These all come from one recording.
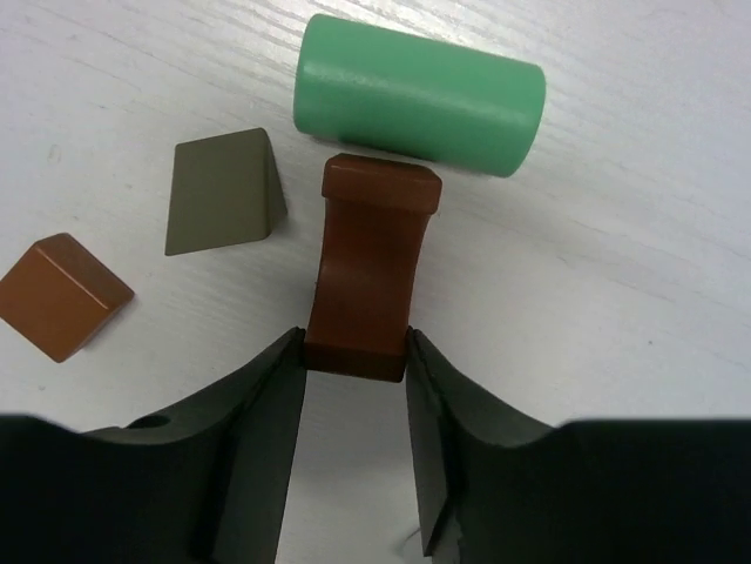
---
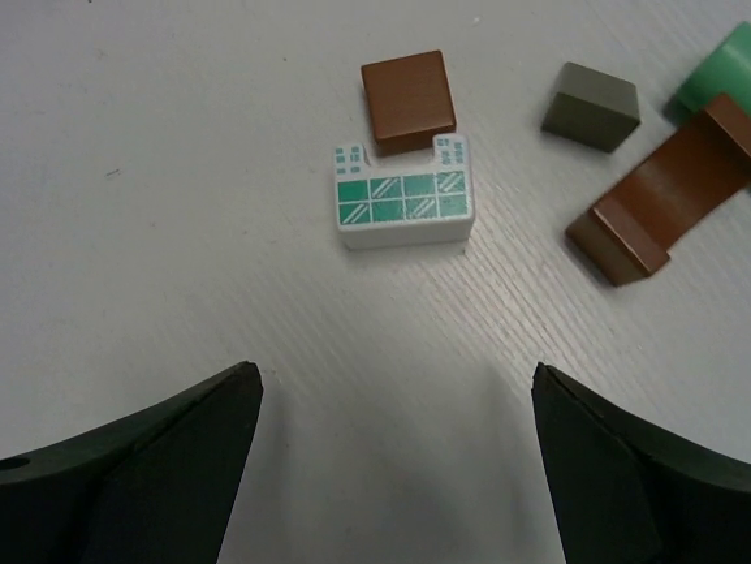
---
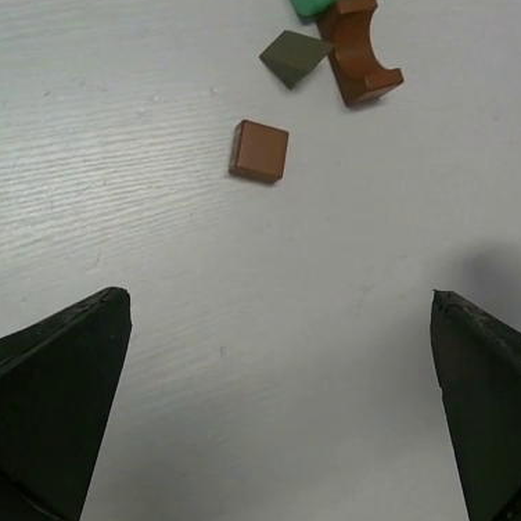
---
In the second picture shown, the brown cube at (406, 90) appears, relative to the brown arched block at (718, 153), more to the left.
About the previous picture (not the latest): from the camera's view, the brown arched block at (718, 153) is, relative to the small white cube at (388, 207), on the right.
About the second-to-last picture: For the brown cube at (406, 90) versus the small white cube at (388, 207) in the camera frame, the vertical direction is up.
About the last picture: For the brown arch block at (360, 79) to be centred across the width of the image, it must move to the left.
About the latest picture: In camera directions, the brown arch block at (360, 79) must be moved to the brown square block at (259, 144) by 61 mm left, 44 mm down and 21 mm back.
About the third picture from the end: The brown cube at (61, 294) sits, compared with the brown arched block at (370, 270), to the left in the photo.
